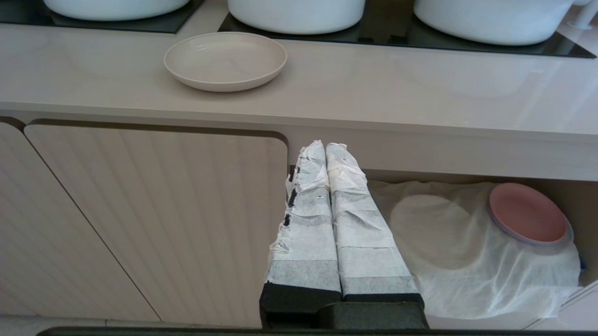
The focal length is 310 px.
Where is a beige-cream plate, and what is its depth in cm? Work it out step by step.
Position in the image: (225, 60)
Endpoints: (163, 62), (286, 62)
Span in pixels = 286 − 163 = 123 px
Physical span ≈ 19.3 cm
Distance from the camera = focal length × physical span ÷ span in pixels = 310 × 19.3 ÷ 123 = 48.6 cm
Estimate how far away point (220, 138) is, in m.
0.454
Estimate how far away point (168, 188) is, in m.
0.533
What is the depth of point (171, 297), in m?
0.852
